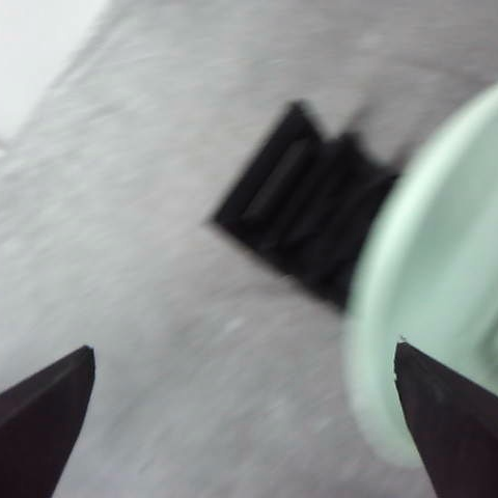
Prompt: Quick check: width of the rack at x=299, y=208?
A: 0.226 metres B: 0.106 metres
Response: B

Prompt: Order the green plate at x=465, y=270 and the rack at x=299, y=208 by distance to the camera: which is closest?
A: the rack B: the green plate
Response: B

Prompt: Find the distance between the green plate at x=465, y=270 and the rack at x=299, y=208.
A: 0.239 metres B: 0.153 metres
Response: B

